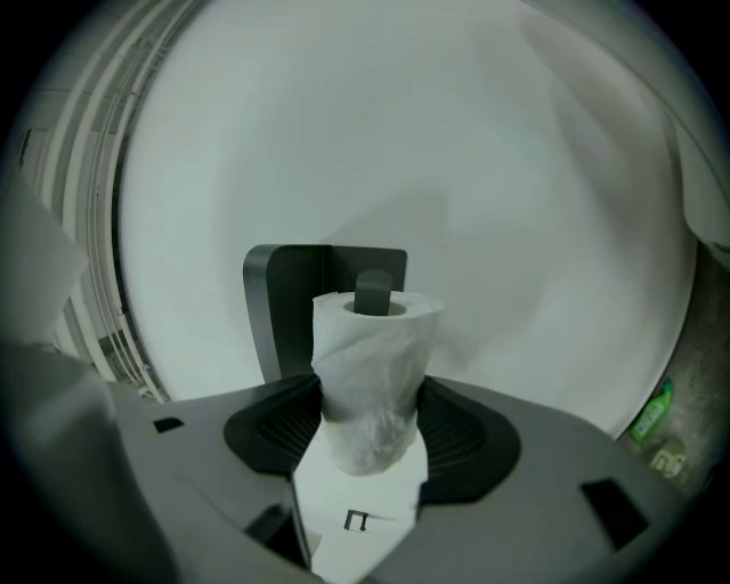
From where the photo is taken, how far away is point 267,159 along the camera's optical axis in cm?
16.2

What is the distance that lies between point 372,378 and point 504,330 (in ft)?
0.530

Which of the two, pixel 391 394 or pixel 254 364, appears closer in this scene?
pixel 391 394

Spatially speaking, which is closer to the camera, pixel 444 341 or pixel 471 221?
pixel 471 221

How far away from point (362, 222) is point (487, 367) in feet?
0.689

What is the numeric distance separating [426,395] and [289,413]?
0.065 meters

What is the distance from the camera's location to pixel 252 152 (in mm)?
163

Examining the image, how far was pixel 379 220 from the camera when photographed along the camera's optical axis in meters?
0.153

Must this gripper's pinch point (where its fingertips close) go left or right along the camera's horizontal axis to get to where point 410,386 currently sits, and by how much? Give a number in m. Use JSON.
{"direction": "right", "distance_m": 0.027}

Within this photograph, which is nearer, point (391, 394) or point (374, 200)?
point (391, 394)

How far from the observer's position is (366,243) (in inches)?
6.34

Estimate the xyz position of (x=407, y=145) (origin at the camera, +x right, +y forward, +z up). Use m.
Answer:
(0.036, 0.128, 0.135)

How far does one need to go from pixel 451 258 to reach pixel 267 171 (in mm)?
230

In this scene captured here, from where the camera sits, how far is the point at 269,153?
15.9 centimetres

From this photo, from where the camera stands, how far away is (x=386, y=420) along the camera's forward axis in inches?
2.92

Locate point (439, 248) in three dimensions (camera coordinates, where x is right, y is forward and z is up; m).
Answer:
(0.064, 0.145, 0.039)

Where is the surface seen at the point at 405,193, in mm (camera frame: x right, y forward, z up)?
(34, 141, 89)

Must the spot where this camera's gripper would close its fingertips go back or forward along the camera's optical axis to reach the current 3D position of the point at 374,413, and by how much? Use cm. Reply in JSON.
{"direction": "back", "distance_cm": 3.3}

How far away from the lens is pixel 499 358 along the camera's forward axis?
159 millimetres

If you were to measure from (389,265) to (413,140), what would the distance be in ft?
0.399

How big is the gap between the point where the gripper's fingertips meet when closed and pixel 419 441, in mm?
252

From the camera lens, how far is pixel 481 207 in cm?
12.7

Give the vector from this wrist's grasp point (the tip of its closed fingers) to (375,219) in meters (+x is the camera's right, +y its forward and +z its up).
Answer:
(0.014, 0.047, 0.121)

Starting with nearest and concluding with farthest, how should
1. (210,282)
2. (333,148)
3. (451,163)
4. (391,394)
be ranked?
(391,394) → (451,163) → (333,148) → (210,282)

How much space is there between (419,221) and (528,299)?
0.134 meters

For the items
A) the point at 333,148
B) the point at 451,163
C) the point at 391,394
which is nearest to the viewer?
the point at 391,394

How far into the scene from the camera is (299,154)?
0.502 feet
